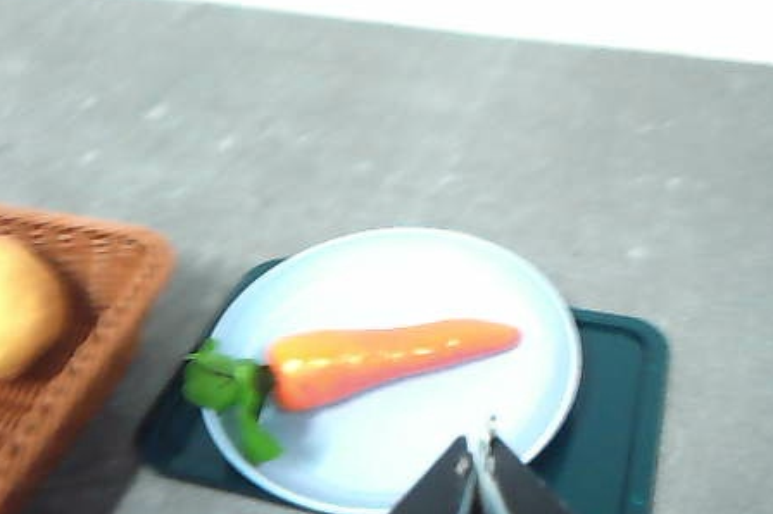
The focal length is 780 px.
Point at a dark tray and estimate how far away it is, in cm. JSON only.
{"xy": [597, 463], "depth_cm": 39.7}
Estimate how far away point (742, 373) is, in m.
0.44
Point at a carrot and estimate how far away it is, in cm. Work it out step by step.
Position in the image: (321, 368)
Endpoints: (274, 377), (514, 329)
Apparent size = √((514 - 274)² + (377 - 329)²) = 245 px
True size ≈ 13.4 cm
Distance = focal length · true size / apparent size = 780 · 13.4 / 245 = 42.7 cm
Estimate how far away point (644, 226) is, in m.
0.54
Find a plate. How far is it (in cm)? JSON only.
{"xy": [356, 454], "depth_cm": 40.1}
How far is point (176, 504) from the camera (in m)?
0.39
